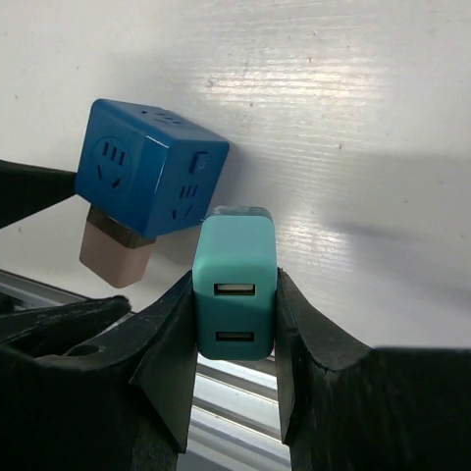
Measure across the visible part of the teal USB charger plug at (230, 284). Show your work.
Real size ≈ 2.5 cm
Endpoints: (193, 284), (276, 284)
Size in pixels = 276 - 193 = 83 px
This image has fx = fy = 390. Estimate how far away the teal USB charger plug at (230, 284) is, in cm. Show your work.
Depth = focal length * real size / size in pixels = 390 * 2.5 / 83 = 11.7 cm
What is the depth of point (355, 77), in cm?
20.1
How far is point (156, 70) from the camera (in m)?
0.257
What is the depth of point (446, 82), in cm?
18.2
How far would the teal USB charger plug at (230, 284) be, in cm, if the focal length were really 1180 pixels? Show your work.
Depth = focal length * real size / size in pixels = 1180 * 2.5 / 83 = 35.5 cm
